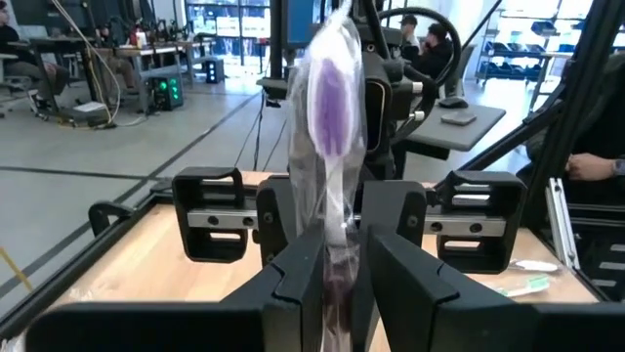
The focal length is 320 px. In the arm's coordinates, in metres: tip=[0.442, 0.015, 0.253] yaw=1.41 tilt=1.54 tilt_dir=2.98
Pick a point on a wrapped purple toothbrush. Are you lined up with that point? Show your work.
Wrapped purple toothbrush: at (330, 116)
Spot straight below the gripper: (344, 236)
Offset right in the image ≈ -0.005 m
Offset up in the image ≈ 0.014 m
Image right, in the arm's axes = (cos(yaw), sin(yaw)) = (cos(1.41), sin(1.41)) = (0.160, 0.987)
Image up, in the arm's axes = (-sin(yaw), cos(yaw)) = (-0.987, 0.160)
Move = offset right × image right + offset up × image up = -0.005 × (0.160, 0.987) + 0.014 × (-0.987, 0.160) = (-0.015, -0.003) m
Target = tip + move = (0.442, 0.015) + (-0.015, -0.003) = (0.427, 0.012) m
Distance to move = √((-0.015)² + (-0.003)²) = 0.015 m
Lined up (within 0.02 m)? 0.015 < 0.02, so yes
